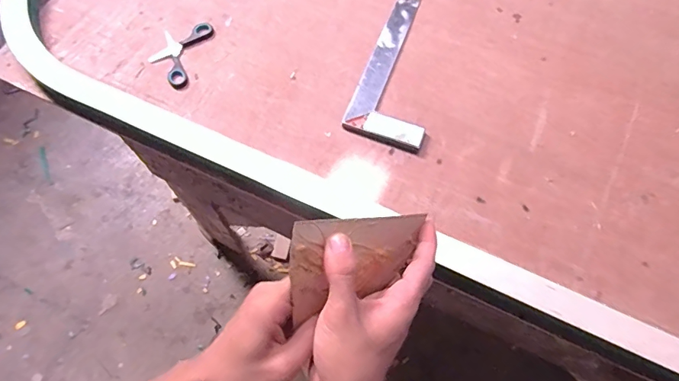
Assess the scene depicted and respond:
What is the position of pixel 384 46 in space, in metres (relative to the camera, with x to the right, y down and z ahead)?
(0.075, -0.245, 0.745)

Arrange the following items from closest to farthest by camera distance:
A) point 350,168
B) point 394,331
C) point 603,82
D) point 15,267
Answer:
point 394,331, point 350,168, point 603,82, point 15,267

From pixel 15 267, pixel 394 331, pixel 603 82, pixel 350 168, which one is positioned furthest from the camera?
pixel 15 267

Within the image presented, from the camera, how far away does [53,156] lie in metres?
1.64

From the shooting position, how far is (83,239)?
4.944 feet

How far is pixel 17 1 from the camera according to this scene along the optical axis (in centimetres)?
72.7

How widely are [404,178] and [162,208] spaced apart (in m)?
1.16

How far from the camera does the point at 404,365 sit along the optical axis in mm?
1368

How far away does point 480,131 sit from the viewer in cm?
68.8

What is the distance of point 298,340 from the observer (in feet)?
1.08

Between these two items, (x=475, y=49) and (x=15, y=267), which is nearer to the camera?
(x=475, y=49)

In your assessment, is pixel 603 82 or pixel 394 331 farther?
pixel 603 82

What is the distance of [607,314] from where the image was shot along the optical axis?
541 millimetres

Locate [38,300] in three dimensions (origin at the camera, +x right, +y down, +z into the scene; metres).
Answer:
(-0.970, 0.355, 1.408)

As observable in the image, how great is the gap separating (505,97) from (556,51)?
0.14 m

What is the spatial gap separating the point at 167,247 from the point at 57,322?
0.39 m

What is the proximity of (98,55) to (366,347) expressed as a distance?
698mm

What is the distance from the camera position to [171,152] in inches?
25.38

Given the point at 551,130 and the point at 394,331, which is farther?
the point at 551,130

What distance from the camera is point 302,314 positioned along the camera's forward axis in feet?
1.14

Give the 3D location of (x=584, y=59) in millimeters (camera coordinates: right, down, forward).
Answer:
(411, -221, 745)

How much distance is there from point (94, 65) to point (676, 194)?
3.053 feet

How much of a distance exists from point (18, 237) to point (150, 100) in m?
1.19
